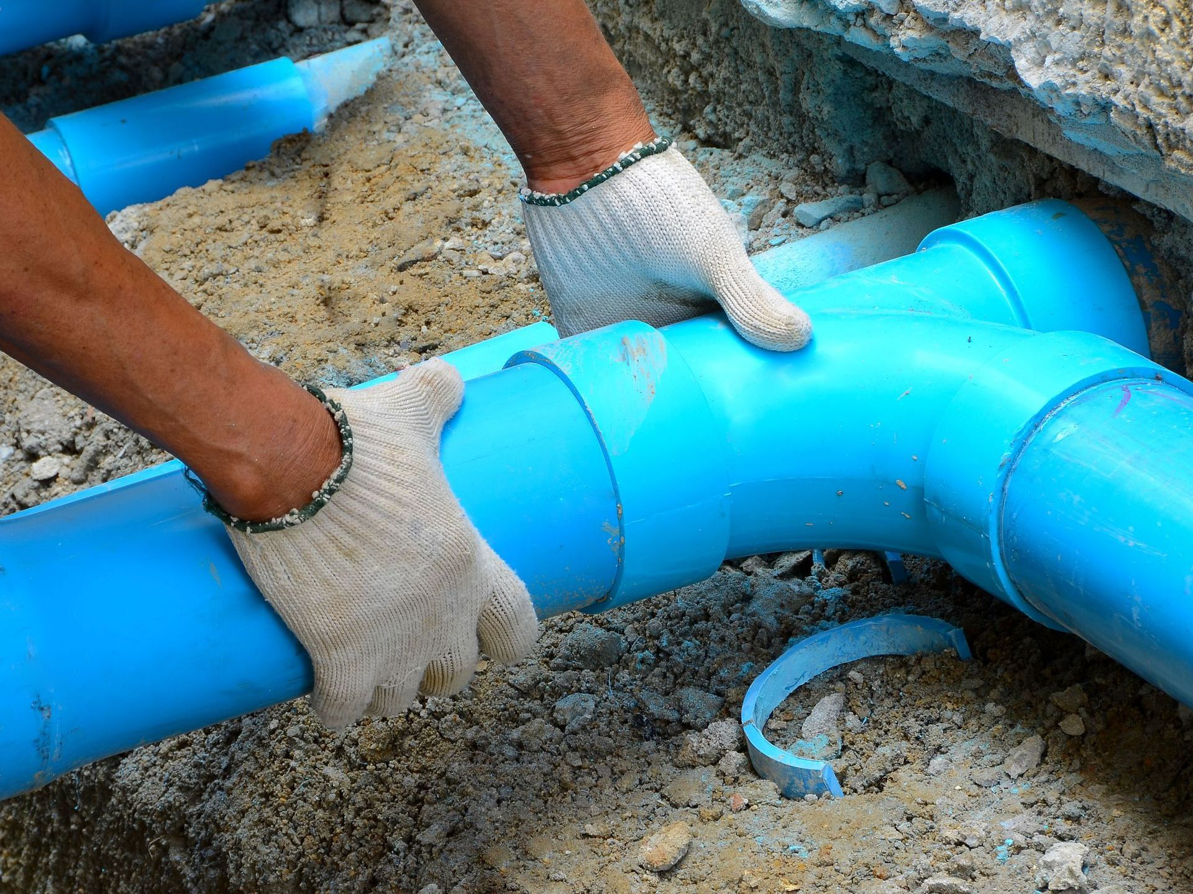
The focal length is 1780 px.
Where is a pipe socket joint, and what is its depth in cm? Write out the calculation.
Location: (1001, 441)
Edges: (944, 558), (1075, 331)
Apparent size = sqrt((1075 - 944)^2 + (558 - 331)^2) = 262 px
Physical size: about 12.0 cm
Depth = focal length * physical size / apparent size = 1780 * 12.0 / 262 = 81.5 cm
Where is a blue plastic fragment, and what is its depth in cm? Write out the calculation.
Location: (816, 665)
Edges: (749, 758), (916, 615)
Apparent size = sqrt((916 - 749)^2 + (758 - 615)^2) = 220 px
Physical size: about 11.0 cm
Depth = focal length * physical size / apparent size = 1780 * 11.0 / 220 = 89.0 cm
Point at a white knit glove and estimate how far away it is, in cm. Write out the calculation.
Location: (390, 564)
Edges: (390, 382), (390, 714)
Apparent size = 714 - 382 = 332 px
Physical size: about 14.4 cm
Depth = focal length * physical size / apparent size = 1780 * 14.4 / 332 = 77.2 cm
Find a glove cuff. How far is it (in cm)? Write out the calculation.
Location: (315, 496)
Edges: (227, 524), (351, 439)
Apparent size = sqrt((351 - 227)^2 + (524 - 439)^2) = 150 px
Physical size: about 6.4 cm
Depth = focal length * physical size / apparent size = 1780 * 6.4 / 150 = 75.9 cm
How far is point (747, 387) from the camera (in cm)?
85.1
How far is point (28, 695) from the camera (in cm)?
74.5
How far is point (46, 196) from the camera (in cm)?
69.5
